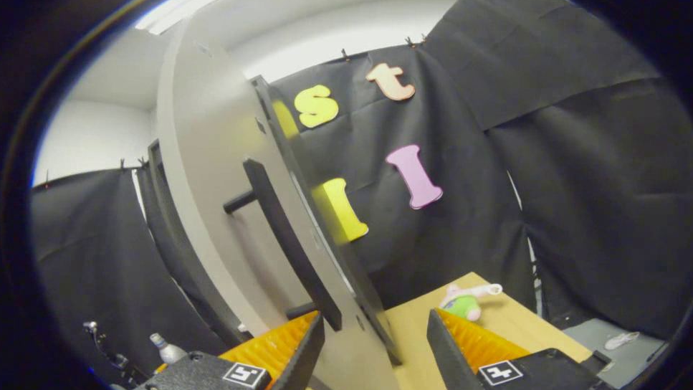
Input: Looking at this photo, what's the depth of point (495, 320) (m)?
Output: About 0.410 m from the camera.
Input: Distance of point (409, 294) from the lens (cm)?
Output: Around 72.4 cm.
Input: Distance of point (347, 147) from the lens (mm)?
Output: Somewhere near 836 mm.
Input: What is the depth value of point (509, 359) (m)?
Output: 0.054 m or so.
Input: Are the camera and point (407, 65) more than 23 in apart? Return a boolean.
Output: True
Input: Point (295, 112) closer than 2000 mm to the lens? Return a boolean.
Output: True
